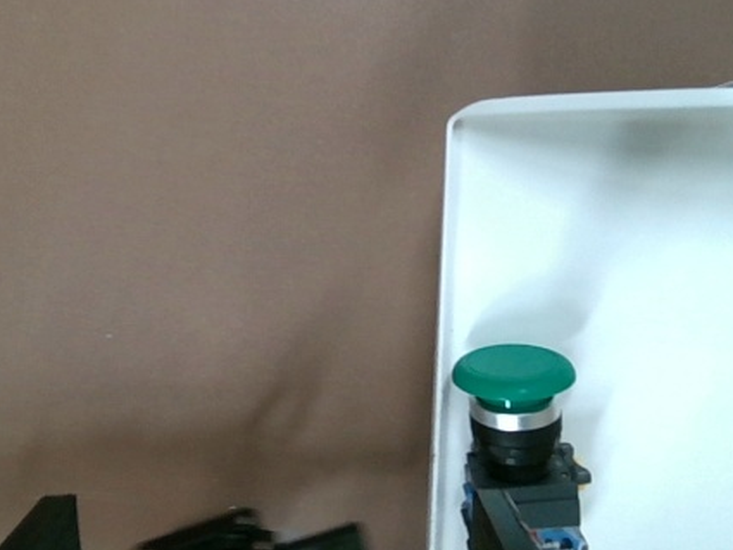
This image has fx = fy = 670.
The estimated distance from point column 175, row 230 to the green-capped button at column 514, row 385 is 185 mm.
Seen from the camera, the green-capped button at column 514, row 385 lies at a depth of 208 mm.
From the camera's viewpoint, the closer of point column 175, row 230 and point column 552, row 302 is point column 552, row 302.
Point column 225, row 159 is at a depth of 311 mm.
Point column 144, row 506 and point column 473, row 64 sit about 275 mm from each other.
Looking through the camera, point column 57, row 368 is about 332 mm away.
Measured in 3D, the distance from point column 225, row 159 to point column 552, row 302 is 164 mm.
